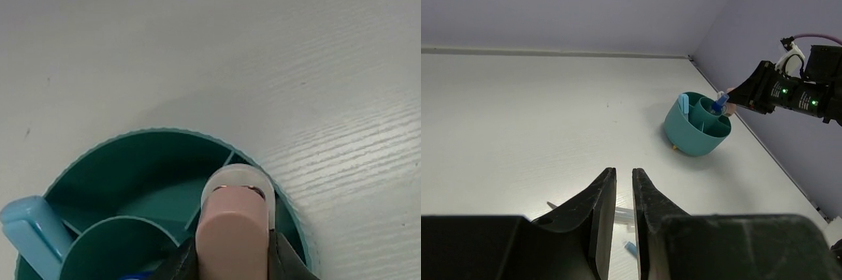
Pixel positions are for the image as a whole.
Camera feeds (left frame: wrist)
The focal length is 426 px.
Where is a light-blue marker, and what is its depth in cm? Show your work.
Location: (34, 233)
Opposite edges: (20, 254), (61, 220)
Size in pixels = sqrt((61 - 20)^2 + (254 - 220)^2) = 53 px
Physical size: about 2.4 cm
Depth = focal length * physical size / size in pixels = 426 * 2.4 / 53 = 19.3 cm
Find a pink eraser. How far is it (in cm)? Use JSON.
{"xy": [235, 271], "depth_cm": 13.6}
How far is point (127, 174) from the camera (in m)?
0.232
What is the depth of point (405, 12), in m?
0.277
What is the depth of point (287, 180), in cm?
28.0
